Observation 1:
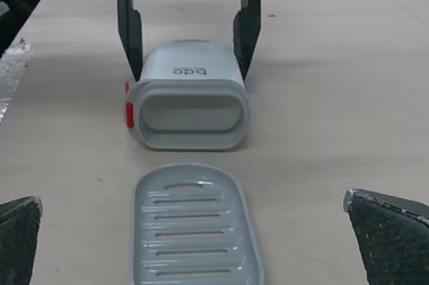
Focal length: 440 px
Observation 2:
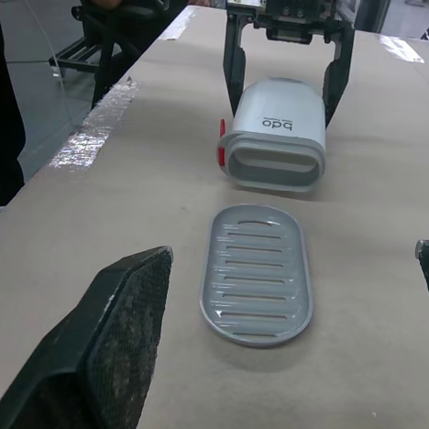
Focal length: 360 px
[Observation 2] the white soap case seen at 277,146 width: 6 cm
